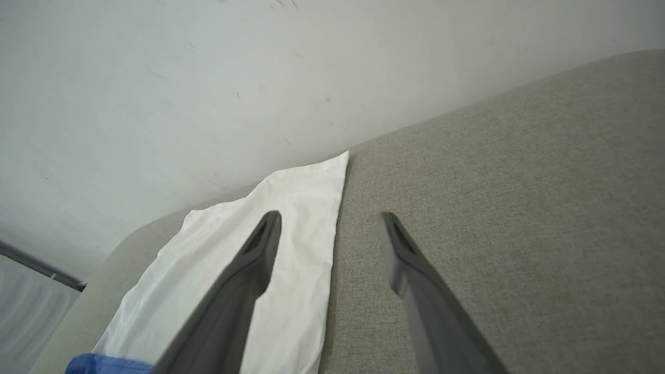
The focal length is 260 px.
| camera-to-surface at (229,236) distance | 35.1 centimetres. |
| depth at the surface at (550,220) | 17.9 centimetres. |
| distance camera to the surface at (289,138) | 53.6 centimetres. |
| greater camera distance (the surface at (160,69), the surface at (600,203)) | The surface at (160,69). |
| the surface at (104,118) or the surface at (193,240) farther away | The surface at (104,118). |
